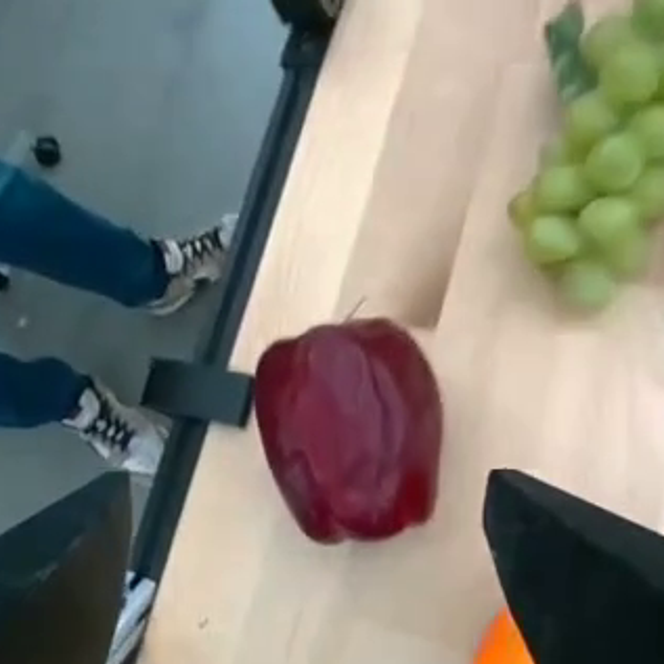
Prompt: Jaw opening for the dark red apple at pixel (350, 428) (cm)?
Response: 6.5cm

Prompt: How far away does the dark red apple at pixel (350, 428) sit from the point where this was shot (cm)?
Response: 23.3cm

